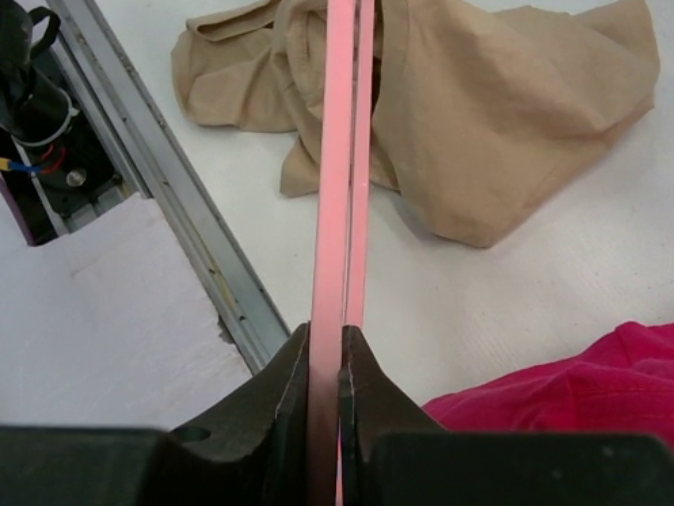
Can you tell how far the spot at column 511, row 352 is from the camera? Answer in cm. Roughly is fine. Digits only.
39

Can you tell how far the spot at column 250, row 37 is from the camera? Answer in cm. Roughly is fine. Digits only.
52

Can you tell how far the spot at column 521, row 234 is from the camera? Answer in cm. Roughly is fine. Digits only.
42

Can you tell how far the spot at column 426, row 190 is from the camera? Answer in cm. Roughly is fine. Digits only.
40

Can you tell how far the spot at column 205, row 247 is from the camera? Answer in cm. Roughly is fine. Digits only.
47

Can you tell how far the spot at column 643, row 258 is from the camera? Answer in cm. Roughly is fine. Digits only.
40

